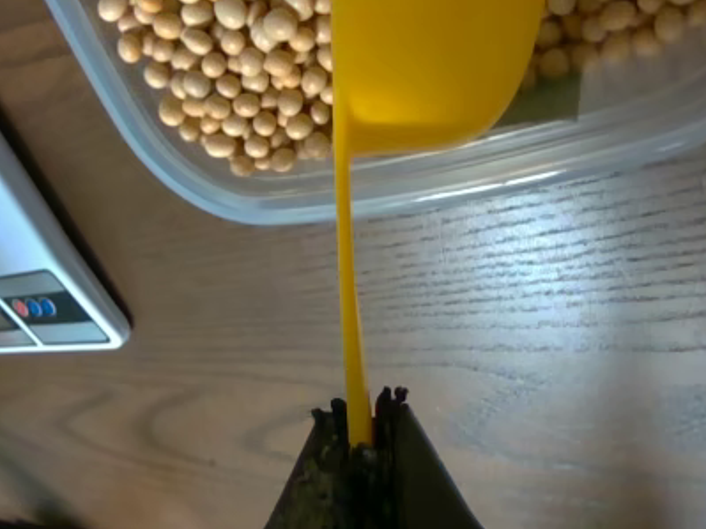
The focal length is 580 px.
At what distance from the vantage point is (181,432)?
382 mm

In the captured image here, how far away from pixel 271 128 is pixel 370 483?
0.102 m

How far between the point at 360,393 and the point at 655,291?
0.151m

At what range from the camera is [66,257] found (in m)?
0.297

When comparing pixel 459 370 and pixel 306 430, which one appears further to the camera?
pixel 306 430

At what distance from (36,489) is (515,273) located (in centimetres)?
54.8

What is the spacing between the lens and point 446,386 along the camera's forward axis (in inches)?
10.40

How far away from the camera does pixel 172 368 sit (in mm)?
343

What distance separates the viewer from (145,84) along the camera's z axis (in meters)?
0.147

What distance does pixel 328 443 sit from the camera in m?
0.079

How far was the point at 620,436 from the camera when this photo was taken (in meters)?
0.240

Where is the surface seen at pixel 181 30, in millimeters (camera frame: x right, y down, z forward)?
(-42, -58, 139)

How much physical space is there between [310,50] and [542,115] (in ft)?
0.186

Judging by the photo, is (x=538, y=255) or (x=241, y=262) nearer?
(x=538, y=255)

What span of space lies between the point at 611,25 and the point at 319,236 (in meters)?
0.147

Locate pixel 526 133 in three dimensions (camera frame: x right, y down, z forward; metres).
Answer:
(0.036, -0.027, 0.119)

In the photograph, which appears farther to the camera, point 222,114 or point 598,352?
point 598,352

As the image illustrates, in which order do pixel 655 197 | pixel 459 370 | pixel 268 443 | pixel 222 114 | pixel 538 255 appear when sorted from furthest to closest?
1. pixel 268 443
2. pixel 459 370
3. pixel 538 255
4. pixel 655 197
5. pixel 222 114

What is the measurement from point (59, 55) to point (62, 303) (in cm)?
13.6

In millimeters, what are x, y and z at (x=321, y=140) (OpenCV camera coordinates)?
(-8, -32, 147)

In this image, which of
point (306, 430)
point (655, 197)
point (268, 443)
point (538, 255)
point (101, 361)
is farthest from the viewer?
point (101, 361)

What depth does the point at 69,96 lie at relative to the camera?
25.4cm

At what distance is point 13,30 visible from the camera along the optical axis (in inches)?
9.66
